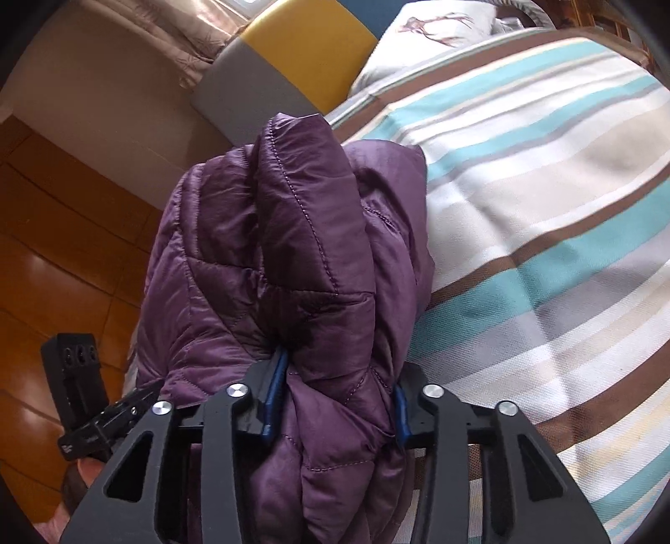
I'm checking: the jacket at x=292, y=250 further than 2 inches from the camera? yes
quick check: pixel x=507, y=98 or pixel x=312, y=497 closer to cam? pixel x=312, y=497
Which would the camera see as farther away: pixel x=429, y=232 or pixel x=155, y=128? pixel x=155, y=128
